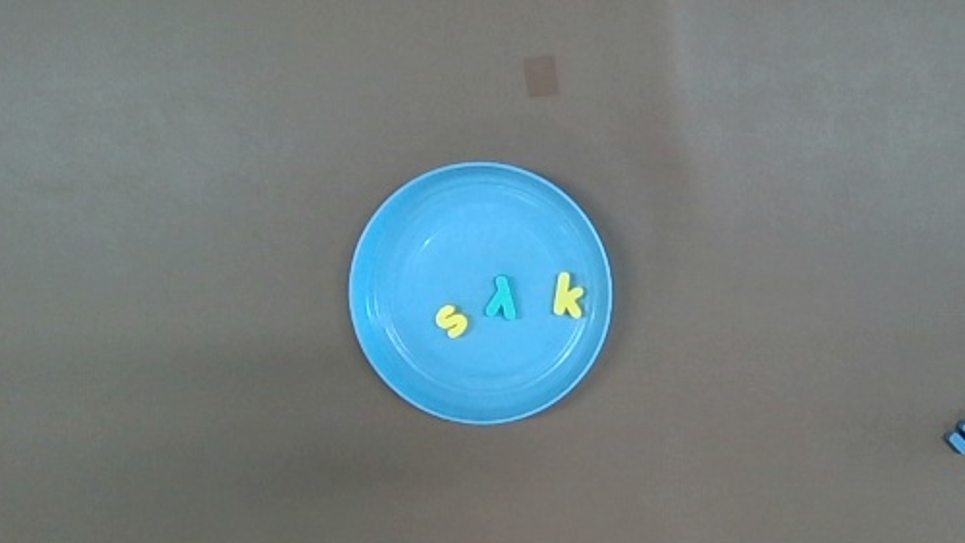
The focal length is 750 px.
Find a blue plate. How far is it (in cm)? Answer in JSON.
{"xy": [471, 225], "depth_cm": 57.3}
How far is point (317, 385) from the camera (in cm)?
59.5
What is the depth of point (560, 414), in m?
0.597
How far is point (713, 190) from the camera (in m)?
0.574
